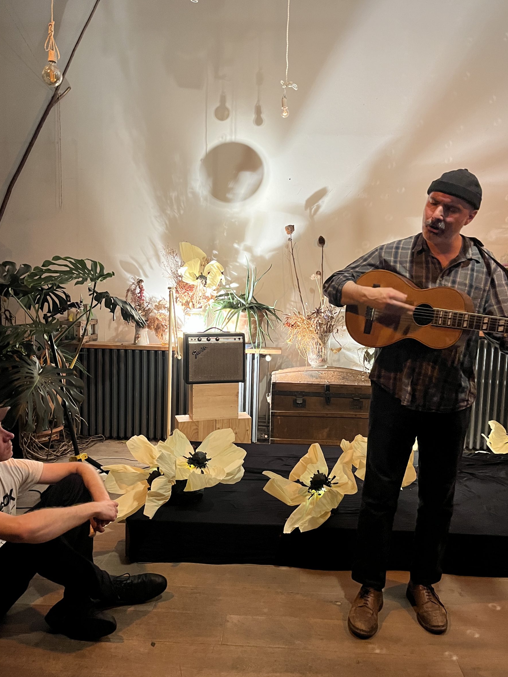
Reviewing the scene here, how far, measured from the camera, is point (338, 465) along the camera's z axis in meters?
2.32

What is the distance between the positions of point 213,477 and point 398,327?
1074 millimetres

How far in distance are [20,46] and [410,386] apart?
4.08 metres

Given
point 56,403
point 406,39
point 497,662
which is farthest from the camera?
point 406,39

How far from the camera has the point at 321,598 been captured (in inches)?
76.8

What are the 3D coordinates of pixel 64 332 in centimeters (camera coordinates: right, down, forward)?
(-115, -3, 312)

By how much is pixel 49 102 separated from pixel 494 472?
159 inches

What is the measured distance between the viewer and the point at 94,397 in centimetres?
404

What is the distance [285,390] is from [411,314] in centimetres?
200

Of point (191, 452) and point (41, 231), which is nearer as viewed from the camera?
point (191, 452)

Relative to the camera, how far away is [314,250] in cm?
409

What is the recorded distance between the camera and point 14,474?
176 cm

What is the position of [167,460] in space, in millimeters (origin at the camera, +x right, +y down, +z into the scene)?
(-372, 528, 2212)

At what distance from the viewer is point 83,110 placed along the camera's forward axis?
13.1 feet

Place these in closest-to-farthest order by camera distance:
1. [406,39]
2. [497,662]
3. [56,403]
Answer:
[497,662]
[56,403]
[406,39]

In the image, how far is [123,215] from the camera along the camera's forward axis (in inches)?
160

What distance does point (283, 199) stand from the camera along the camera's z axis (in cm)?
405

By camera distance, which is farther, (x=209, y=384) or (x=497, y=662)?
(x=209, y=384)

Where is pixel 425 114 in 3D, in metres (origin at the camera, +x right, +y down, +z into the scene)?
(1.32, -1.72, 3.93)

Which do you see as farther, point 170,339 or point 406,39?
point 406,39

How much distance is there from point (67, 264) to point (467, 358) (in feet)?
10.7

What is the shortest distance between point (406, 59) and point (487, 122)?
79 cm

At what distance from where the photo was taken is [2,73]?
3980mm
